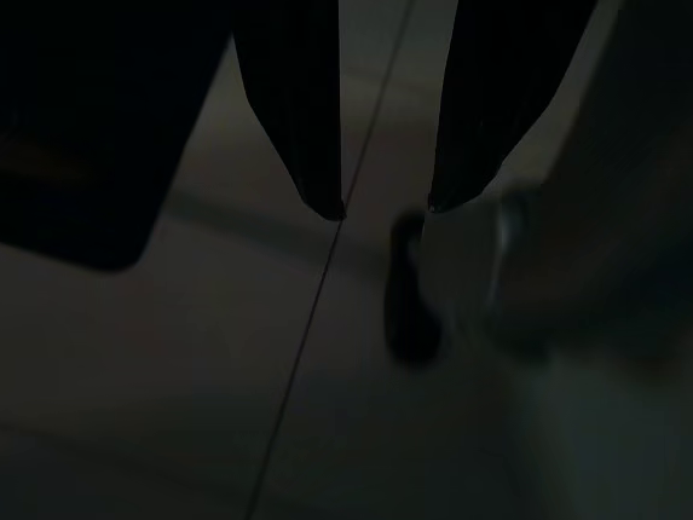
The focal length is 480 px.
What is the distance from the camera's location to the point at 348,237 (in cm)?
56.2

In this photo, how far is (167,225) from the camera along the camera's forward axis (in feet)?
1.845

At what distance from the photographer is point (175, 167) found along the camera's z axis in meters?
0.578

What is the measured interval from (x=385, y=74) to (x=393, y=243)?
22.0cm

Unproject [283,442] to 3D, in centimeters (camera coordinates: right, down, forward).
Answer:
(-6.8, 19.5, 51.0)

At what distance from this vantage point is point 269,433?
1.677 feet

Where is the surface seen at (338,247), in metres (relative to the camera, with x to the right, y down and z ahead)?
(-0.010, -0.015, 0.559)

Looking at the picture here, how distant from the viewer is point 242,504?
0.488 meters

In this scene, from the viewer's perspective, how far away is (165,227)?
562 millimetres

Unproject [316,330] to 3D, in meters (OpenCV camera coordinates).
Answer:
(-0.034, 0.080, 0.540)

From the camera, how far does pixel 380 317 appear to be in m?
0.540

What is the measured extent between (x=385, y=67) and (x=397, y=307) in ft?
1.000

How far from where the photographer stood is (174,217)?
0.565 metres

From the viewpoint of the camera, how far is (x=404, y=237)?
557 millimetres
